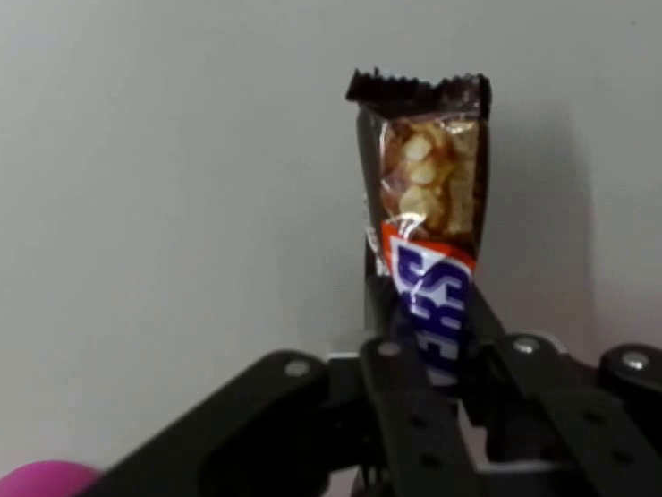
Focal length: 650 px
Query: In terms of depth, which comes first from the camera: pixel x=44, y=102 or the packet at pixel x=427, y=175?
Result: packet at pixel x=427, y=175
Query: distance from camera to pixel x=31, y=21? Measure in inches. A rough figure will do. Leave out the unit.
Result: 7
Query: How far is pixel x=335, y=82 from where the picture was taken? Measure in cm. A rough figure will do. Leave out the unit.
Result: 19
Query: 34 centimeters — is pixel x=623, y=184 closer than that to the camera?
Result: yes
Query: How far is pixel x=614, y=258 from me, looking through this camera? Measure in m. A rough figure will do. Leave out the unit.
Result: 0.21
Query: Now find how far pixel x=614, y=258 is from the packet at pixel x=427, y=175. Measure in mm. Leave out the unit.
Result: 97
